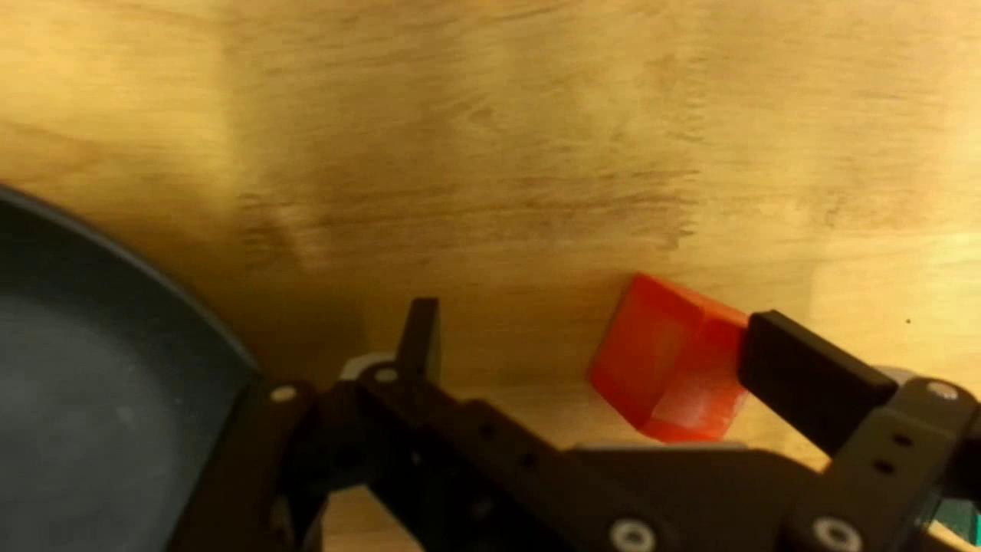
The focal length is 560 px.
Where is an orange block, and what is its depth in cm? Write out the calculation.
Position in the image: (665, 365)
Edge pixels: (606, 333), (743, 396)
Size in the image = sqrt((743 - 606)^2 + (396 - 333)^2) = 151 px
True size ≈ 4.3 cm
Depth = focal length * true size / size in the image = 560 * 4.3 / 151 = 15.9 cm
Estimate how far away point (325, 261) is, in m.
0.164
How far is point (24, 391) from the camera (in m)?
0.156
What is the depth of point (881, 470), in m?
0.084
